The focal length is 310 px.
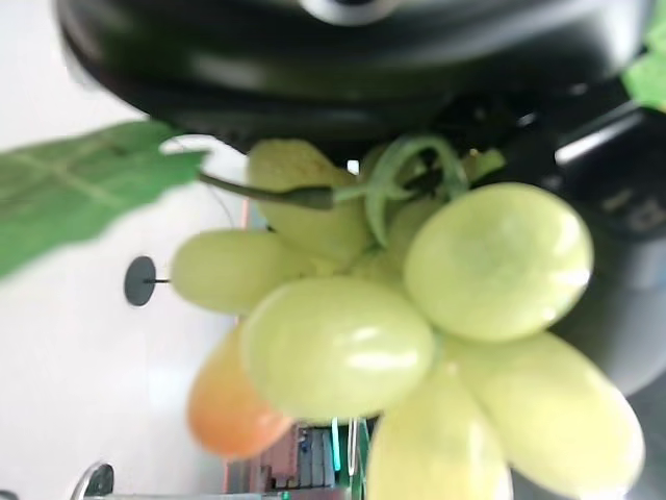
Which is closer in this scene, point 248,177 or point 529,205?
point 529,205

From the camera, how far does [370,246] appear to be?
2.70 inches

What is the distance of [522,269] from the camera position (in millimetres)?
49

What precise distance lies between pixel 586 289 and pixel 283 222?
59mm

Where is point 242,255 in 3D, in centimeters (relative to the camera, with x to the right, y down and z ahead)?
(-2.3, -0.1, 6.9)

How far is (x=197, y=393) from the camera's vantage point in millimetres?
63

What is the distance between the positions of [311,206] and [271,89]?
2.1 cm

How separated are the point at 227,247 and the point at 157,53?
0.036m

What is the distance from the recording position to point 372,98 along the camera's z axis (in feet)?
0.184

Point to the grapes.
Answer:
(413, 316)

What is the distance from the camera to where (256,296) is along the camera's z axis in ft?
0.222

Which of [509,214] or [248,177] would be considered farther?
[248,177]

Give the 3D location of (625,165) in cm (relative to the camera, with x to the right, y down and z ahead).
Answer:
(4.3, -1.5, 5.0)

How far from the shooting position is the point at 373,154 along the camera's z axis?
0.065 metres

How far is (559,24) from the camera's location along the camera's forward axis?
0.045 m

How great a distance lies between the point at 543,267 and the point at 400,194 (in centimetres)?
2.9

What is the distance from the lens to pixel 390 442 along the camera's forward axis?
0.055 metres
